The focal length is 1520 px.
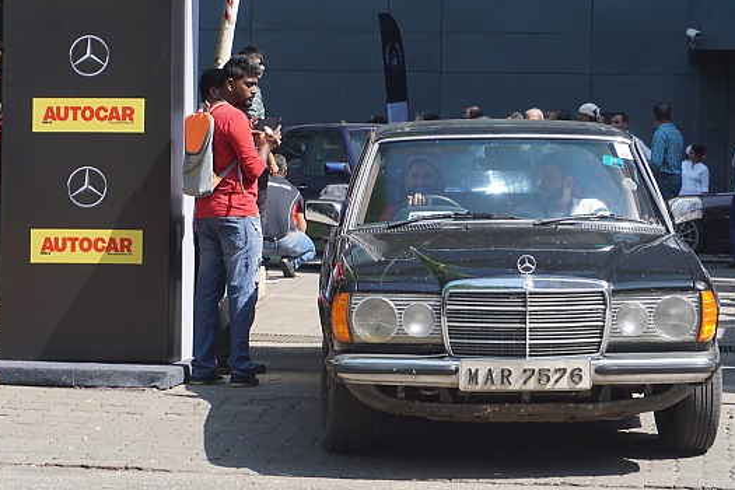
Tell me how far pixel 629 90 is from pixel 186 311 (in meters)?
17.9

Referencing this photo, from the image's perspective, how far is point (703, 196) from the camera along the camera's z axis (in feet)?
65.8

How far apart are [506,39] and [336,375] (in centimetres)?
2011

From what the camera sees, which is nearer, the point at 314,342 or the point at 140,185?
the point at 140,185

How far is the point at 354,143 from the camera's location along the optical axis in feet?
60.5

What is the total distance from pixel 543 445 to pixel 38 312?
341cm

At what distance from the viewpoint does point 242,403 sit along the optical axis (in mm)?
9043

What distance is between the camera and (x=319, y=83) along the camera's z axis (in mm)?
27309

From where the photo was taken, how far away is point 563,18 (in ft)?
86.8

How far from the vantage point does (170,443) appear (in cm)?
803

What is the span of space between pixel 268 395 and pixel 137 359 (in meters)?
0.89

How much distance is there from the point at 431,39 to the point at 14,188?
1797 cm

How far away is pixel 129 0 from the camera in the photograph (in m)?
9.44

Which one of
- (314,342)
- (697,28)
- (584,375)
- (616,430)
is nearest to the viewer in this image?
(584,375)

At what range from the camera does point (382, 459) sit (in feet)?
25.3

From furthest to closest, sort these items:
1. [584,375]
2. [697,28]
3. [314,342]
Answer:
[697,28]
[314,342]
[584,375]

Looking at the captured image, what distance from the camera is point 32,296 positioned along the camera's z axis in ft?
31.4

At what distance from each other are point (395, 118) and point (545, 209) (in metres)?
11.6

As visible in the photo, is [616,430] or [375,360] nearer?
[375,360]

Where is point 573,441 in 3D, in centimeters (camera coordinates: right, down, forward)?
(110, 105, 815)

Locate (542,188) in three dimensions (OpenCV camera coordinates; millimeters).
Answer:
(932, -302, 8082)

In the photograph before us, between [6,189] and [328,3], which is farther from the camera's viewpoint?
[328,3]

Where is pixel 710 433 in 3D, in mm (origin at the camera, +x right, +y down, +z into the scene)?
(1704, 935, 7551)
